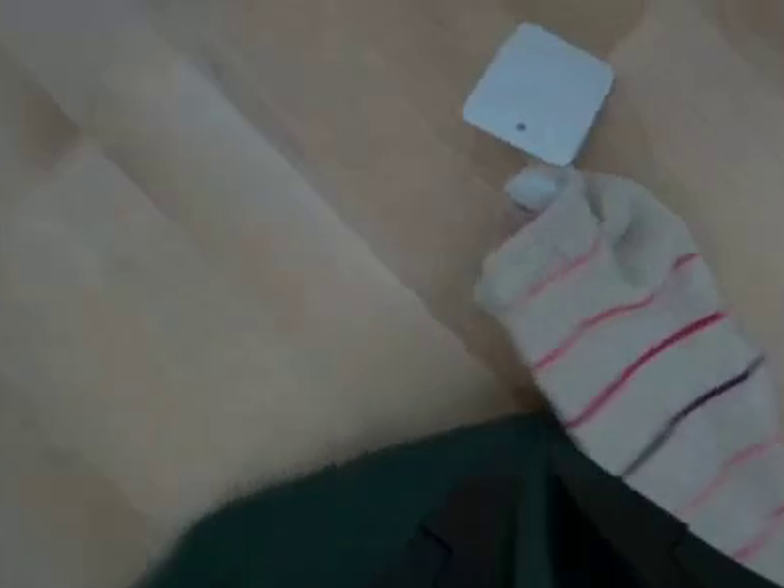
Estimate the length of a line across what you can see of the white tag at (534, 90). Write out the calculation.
Real size ≈ 3.6 cm
Edges: (489, 66), (593, 123)
Apparent size = √((593 - 489)² + (123 - 66)²) = 119 px
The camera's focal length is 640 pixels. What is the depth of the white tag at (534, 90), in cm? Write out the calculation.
Depth = focal length × real size / apparent size = 640 × 3.6 / 119 = 19.4 cm
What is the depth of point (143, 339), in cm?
23.0
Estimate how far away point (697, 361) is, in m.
0.204
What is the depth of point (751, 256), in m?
0.215
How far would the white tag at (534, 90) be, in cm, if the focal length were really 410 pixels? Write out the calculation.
Depth = focal length × real size / apparent size = 410 × 3.6 / 119 = 12.4 cm
